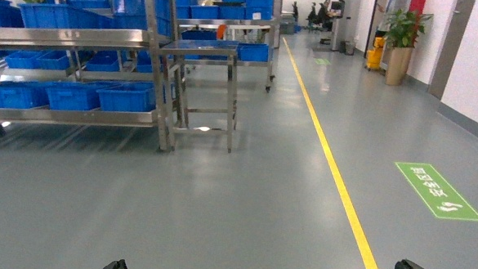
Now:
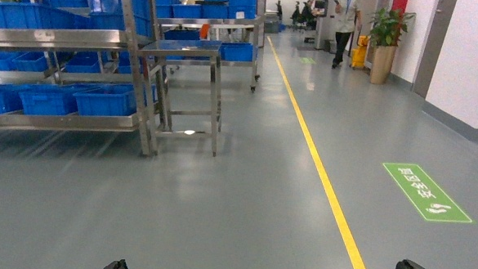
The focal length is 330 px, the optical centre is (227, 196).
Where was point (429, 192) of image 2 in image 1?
[441, 191]
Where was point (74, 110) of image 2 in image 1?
[97, 106]
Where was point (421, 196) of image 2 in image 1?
[433, 195]
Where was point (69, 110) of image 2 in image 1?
[92, 106]
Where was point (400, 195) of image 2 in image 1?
[412, 193]
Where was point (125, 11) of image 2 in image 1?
[148, 12]
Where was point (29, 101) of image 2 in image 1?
[54, 97]
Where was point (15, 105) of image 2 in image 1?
[41, 100]
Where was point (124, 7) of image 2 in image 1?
[147, 8]
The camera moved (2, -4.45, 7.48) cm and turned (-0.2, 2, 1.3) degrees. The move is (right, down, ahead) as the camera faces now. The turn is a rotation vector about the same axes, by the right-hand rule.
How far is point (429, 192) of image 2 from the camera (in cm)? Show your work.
Same point in image 1: (441, 191)
Lens distortion: small
With the camera's turn undone = (441, 191) rotated by (0.2, -2, -1.3) degrees = (425, 185)
Disparity in y = 185 - 192 = -7 px, too small to triangulate
Depth by eye ≈ 212.8 cm
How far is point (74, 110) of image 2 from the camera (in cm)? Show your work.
Same point in image 1: (97, 106)
Lens distortion: small
With the camera's turn undone = (97, 106) rotated by (0.2, -2, -1.3) degrees = (81, 107)
Disparity in x = 81 - 74 = 7 px, too small to triangulate
Depth by eye ≈ 243.9 cm
